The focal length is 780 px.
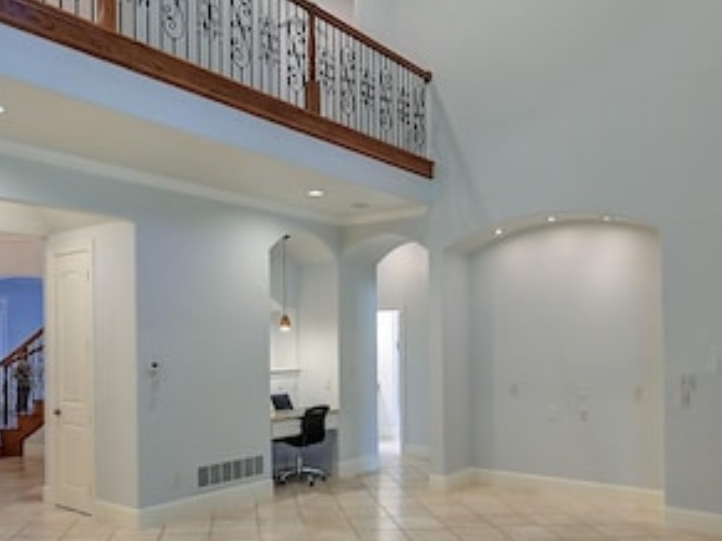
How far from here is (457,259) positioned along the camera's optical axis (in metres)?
8.24

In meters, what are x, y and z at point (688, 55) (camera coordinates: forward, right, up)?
(6.28, 2.73, 1.79)

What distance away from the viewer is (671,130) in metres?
6.41

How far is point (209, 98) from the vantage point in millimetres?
5565

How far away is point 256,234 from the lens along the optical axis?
25.7 feet

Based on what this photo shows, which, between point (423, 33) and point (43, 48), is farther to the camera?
point (423, 33)

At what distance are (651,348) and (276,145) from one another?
393 cm

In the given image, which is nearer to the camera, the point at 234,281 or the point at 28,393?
the point at 234,281

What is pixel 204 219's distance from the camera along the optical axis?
7287mm

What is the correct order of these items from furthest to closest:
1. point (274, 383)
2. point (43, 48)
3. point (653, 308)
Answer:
point (274, 383)
point (653, 308)
point (43, 48)

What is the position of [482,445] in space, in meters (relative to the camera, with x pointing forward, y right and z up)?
(8.35, 1.31, -1.85)

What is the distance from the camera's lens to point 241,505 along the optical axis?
743 cm

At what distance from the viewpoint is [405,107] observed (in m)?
8.13

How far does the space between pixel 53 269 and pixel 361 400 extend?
12.1 feet

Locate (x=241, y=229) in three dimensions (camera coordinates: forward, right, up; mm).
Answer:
(7656, -1136, 404)

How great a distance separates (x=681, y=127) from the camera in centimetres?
634

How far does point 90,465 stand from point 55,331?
130 cm

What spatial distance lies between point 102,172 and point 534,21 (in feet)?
13.8

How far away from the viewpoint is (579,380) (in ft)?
25.2

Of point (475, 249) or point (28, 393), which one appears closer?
point (475, 249)

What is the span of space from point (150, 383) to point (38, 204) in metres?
1.74

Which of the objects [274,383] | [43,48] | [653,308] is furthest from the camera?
[274,383]

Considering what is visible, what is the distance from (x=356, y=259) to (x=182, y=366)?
9.22 feet
